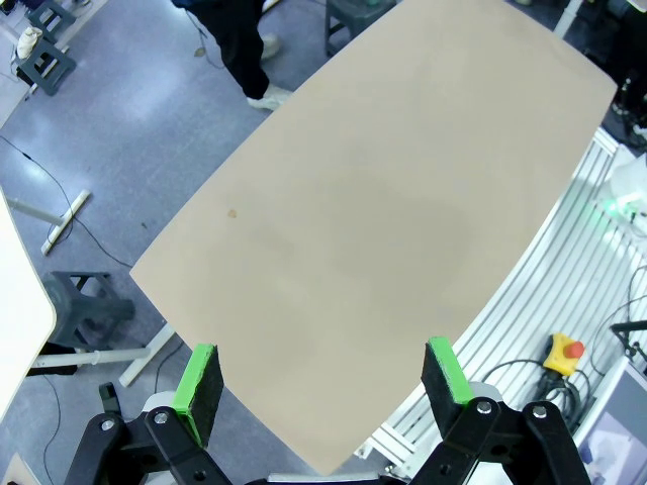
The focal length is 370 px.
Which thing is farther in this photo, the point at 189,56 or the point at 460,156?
the point at 189,56

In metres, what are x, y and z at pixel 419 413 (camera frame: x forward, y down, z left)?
(0.743, 0.368, -0.214)

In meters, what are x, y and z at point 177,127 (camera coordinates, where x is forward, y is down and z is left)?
(1.849, -0.667, 0.804)

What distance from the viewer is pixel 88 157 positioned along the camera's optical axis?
75.43 inches

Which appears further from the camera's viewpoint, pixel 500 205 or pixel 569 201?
pixel 569 201

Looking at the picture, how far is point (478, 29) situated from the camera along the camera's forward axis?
2.513 ft

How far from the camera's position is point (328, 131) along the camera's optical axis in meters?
0.749

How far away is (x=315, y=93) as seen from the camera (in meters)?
0.774

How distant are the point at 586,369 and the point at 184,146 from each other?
1.968 m

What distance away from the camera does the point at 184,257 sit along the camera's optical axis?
73.2cm

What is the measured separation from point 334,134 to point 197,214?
0.334m

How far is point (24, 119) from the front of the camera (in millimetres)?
2145

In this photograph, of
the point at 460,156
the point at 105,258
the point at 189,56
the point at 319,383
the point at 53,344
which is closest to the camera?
the point at 319,383

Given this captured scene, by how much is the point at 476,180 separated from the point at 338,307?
1.230 feet

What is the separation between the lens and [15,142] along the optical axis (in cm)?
210.6

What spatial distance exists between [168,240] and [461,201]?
61.3 cm

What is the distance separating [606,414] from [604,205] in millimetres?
536

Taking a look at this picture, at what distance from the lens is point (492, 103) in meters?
0.719

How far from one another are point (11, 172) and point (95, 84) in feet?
3.185

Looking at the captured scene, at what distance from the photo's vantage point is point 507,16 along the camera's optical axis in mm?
767

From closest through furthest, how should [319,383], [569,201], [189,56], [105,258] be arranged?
[319,383]
[569,201]
[105,258]
[189,56]

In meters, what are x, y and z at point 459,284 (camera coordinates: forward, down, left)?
(0.654, 0.067, -0.255)

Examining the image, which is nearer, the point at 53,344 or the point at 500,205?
the point at 500,205
